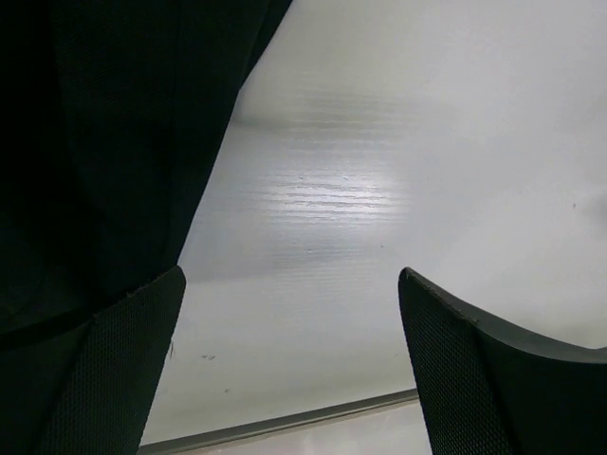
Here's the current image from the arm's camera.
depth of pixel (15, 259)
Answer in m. Approximately 0.168 m.
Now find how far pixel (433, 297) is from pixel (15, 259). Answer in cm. Just about 18.0 cm.
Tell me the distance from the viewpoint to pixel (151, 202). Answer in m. 0.178 m.
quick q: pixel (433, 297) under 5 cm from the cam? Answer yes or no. No
